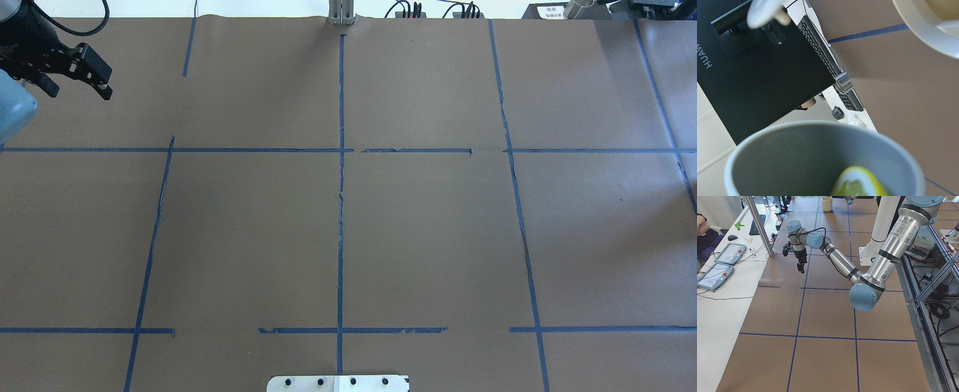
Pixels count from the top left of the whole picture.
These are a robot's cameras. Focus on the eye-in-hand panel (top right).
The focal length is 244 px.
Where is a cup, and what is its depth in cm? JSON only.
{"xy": [784, 181], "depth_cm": 14.1}
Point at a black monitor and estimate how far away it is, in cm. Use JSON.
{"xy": [747, 70], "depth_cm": 65.8}
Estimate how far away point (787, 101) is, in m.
0.646
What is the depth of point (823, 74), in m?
0.675
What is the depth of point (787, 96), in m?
0.649
